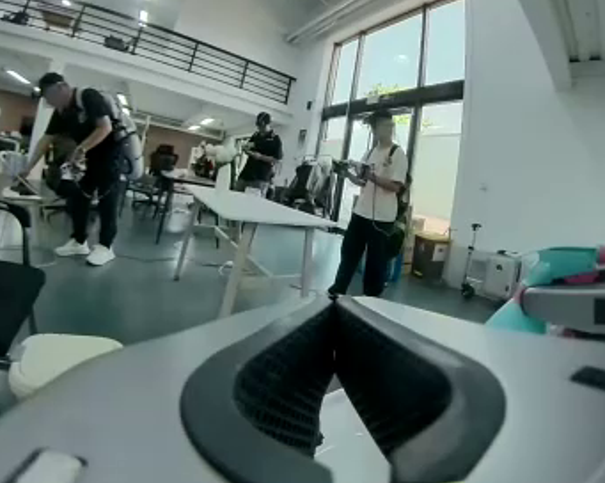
Query: Give the depth of the spot at pixel (572, 148) relative to the camera. Reply in plain English.
Result: Roughly 1.80 m.
Query: How far away does the spot at pixel (497, 276) sit from the point where this was shot? Reply in plain English.
Result: It's about 2.17 m away.
Query: Estimate how far from the lens the spot at pixel (511, 215) is. Reply in plain English.
Result: Its depth is about 2.42 m.
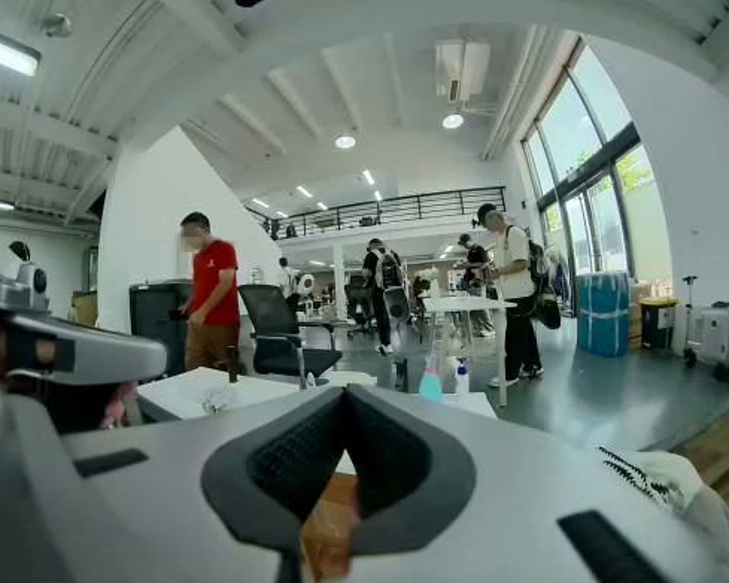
Query: Give the depth of the spot at pixel (212, 266) relative to the camera. Reply in plain English.
Result: Roughly 1.37 m.
Query: How far away does the spot at pixel (406, 82) sit from the point where this was shot? Reply in plain English.
Result: It's about 3.96 m away.
Query: Estimate how far from the lens the spot at pixel (237, 379) is. Reply in plain English.
Result: Its depth is about 0.97 m.
